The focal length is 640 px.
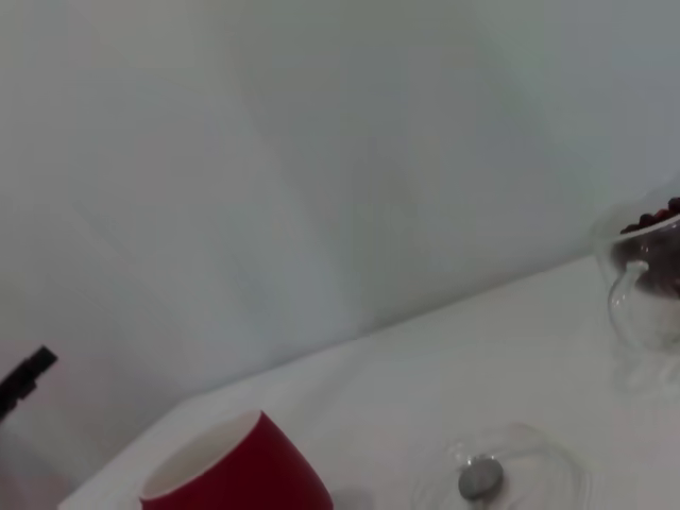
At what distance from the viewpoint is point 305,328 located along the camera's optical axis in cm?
80.1

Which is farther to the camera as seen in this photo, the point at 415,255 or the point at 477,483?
the point at 415,255

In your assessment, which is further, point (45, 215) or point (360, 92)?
point (45, 215)

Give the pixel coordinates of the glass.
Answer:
(647,281)

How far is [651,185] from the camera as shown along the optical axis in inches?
21.23

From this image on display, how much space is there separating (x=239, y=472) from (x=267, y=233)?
469mm

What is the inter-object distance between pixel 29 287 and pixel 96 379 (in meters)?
0.186

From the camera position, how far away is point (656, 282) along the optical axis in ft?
1.080

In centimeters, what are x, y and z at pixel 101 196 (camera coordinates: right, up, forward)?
(-33.5, 8.3, 88.3)

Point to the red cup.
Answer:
(228, 472)

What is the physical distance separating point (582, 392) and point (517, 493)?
8.1 cm

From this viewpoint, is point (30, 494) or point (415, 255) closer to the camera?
point (415, 255)

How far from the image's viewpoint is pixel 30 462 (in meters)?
1.335

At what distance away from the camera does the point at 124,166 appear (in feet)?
2.746

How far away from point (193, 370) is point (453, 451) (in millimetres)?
632

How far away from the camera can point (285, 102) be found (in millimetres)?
679

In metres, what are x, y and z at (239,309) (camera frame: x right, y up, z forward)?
(-0.141, -0.070, 0.844)

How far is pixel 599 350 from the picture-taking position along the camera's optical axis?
398 millimetres

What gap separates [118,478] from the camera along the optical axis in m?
0.761
